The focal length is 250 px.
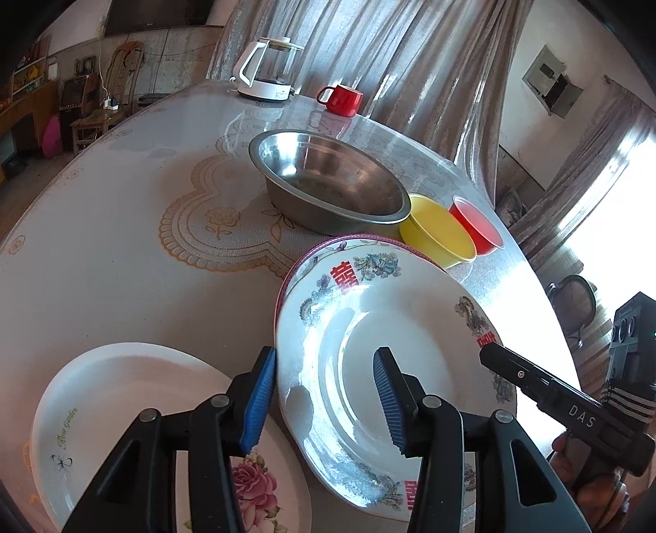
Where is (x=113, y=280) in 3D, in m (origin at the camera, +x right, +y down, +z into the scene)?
(-0.152, -0.005, 0.133)

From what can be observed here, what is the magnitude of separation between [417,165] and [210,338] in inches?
23.67

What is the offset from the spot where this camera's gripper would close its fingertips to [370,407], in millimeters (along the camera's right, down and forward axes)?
(28, 41, 13)

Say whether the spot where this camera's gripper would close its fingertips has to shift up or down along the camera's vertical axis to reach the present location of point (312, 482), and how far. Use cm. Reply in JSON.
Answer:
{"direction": "down", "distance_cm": 7.9}

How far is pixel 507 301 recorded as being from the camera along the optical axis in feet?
1.095

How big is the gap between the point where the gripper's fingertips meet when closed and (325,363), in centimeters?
1.6

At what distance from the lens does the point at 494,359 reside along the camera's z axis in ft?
0.472

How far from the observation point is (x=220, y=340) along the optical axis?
0.146 metres

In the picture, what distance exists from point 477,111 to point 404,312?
195.8 cm

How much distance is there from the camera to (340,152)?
0.890 feet

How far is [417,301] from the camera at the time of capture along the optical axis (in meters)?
0.191

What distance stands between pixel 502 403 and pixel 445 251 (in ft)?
0.532

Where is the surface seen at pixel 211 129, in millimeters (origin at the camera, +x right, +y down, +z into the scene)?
(-176, -241, 303)

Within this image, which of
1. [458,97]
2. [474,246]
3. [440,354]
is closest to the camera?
[440,354]

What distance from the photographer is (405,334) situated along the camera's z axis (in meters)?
0.185

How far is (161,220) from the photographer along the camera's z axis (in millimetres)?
178

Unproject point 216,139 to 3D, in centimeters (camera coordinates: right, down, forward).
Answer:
(-15.6, -21.0, 29.0)

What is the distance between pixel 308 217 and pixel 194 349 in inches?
5.38

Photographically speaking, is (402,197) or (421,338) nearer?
(421,338)

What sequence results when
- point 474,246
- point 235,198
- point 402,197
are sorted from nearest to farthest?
point 235,198 < point 402,197 < point 474,246

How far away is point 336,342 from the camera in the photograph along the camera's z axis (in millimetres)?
155

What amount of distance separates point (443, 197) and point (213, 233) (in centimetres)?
46.9

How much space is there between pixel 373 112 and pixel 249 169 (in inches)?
67.00

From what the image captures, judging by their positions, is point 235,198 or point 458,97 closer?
point 235,198

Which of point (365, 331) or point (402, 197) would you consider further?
point (402, 197)

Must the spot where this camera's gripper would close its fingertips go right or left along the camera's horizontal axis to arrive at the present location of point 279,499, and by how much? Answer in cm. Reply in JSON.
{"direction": "left", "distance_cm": 2.3}

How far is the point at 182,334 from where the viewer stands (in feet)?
0.450
